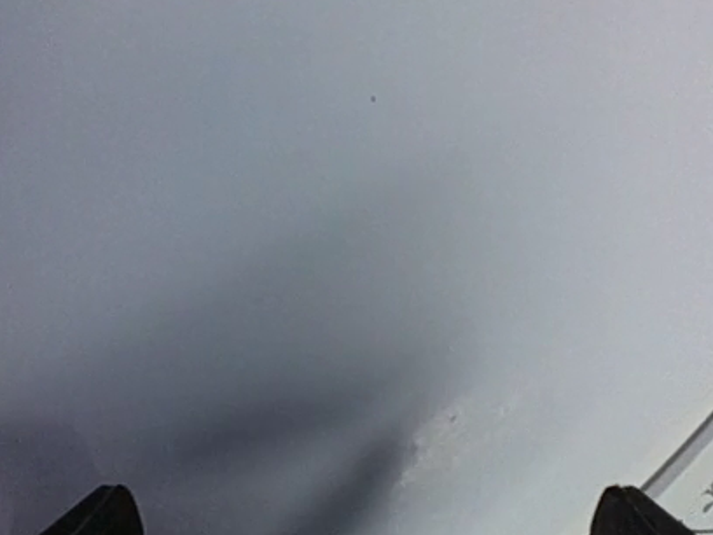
quick q: the point at column 348, row 163 farther from cam than the point at column 636, row 79?
No
At what distance from the camera does the point at column 343, row 30 appear?
Approximately 138mm
So how far is the point at column 156, row 422 from the point at column 493, row 416?
Approximately 81mm
So how far away from us is the point at column 156, row 422 in this picture?
Approximately 121mm
